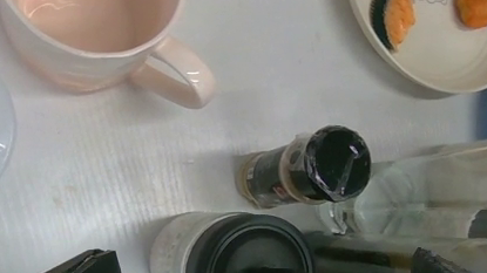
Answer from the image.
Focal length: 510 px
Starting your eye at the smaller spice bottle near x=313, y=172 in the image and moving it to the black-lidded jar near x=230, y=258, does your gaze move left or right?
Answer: left
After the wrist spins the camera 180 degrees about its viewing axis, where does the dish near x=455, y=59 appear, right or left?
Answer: left
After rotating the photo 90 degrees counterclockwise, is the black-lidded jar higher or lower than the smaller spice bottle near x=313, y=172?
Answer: lower
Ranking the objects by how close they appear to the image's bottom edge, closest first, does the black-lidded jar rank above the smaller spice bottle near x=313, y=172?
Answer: yes
